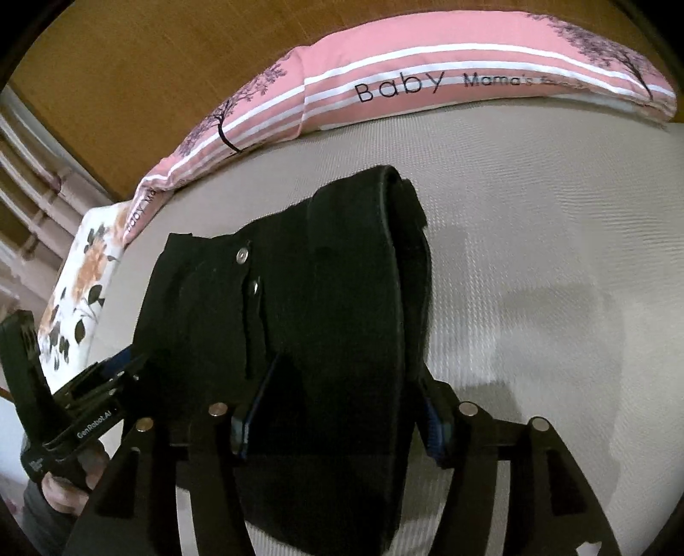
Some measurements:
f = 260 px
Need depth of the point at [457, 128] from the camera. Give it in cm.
19.5

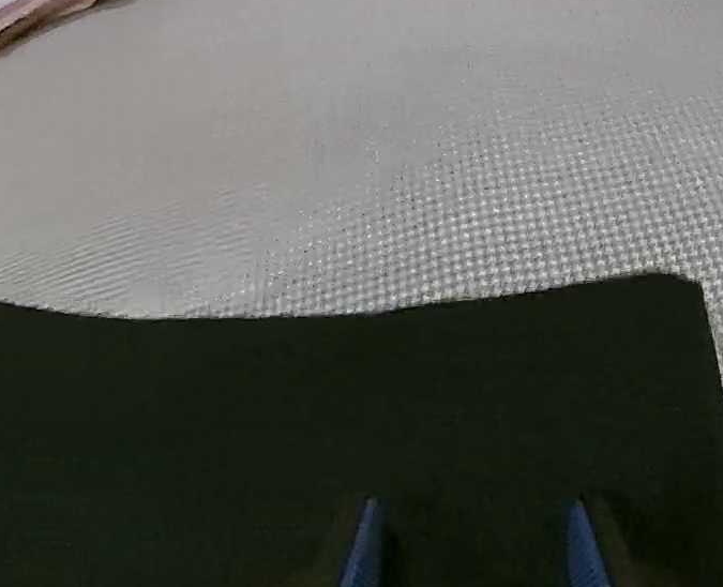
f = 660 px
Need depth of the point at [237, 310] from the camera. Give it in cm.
19.9

